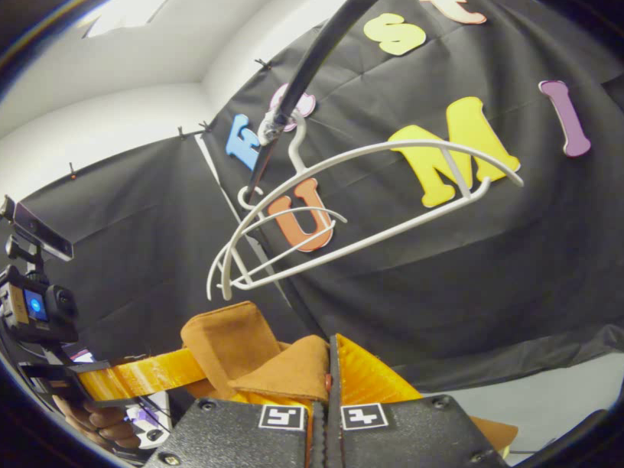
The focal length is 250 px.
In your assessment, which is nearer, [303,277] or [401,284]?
[401,284]

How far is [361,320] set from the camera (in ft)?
3.427

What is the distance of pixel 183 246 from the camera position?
108.0 centimetres

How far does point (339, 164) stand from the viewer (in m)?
0.880

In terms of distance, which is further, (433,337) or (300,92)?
(433,337)

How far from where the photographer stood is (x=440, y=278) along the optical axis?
31.23 inches

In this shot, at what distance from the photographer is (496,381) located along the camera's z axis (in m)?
0.807

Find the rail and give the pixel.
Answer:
(326, 44)

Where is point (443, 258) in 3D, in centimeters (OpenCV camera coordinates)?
(45.6, 9.3, 76.6)

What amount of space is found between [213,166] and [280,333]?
3.501ft

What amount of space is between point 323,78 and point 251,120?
0.422 metres

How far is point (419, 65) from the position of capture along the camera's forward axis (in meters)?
0.581

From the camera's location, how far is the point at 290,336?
41.71 inches

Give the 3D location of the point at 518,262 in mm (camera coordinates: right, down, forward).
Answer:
(700, 105, 614)

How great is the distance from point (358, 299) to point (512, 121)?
0.987 meters

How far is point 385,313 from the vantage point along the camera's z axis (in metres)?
0.964

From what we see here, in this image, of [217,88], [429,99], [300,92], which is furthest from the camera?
[217,88]

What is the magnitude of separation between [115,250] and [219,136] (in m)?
0.864
